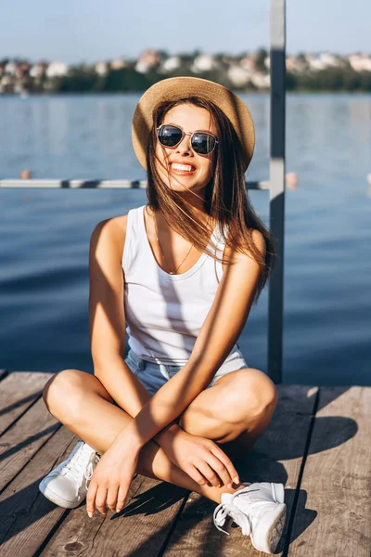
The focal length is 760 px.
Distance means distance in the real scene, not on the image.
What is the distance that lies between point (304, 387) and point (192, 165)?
95 centimetres

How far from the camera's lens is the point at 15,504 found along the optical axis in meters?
1.80

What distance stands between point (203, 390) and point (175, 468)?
21cm

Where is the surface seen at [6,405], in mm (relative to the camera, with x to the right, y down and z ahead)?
(-562, 398, 2389)

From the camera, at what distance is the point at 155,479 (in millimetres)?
1927

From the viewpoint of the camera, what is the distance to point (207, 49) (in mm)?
17625

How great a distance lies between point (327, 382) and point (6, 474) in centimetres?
300

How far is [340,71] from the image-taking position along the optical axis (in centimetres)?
1620

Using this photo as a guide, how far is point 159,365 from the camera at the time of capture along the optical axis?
203cm

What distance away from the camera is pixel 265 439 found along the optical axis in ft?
7.02

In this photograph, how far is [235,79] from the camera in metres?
15.8

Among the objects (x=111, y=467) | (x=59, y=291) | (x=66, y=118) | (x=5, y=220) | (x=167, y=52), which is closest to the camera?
(x=111, y=467)

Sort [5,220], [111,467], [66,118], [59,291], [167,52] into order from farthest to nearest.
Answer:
[66,118] > [167,52] > [5,220] > [59,291] > [111,467]

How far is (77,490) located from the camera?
1.77 meters

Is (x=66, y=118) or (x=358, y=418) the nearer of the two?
(x=358, y=418)

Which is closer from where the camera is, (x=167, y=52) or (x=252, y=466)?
(x=252, y=466)

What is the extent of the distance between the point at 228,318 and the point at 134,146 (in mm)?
595

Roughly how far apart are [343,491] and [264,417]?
0.87 ft

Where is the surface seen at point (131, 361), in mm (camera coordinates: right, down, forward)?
(-150, 229, 2098)

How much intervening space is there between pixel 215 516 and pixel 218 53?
14.5m

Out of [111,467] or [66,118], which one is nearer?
[111,467]

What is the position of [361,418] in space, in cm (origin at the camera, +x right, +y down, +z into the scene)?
(52, 41, 226)

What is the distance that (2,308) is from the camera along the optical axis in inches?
238
